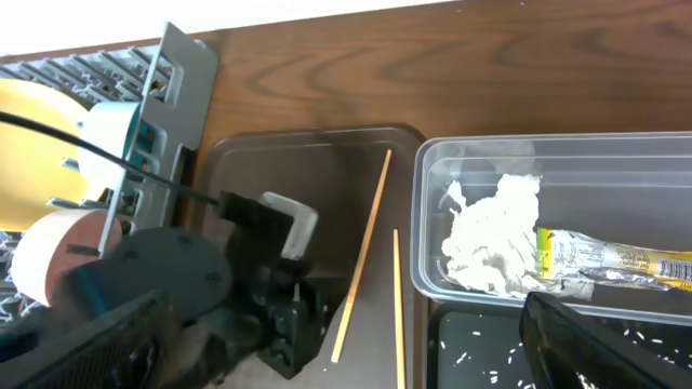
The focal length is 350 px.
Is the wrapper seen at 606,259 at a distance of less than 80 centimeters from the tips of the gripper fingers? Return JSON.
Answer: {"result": true}
